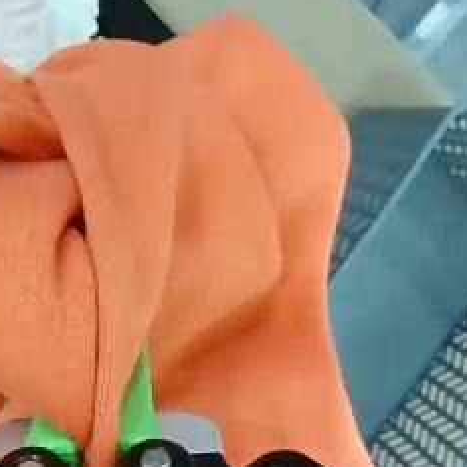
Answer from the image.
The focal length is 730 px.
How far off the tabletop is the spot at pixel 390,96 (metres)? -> 0.000 m
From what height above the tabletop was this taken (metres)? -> 0.489 m
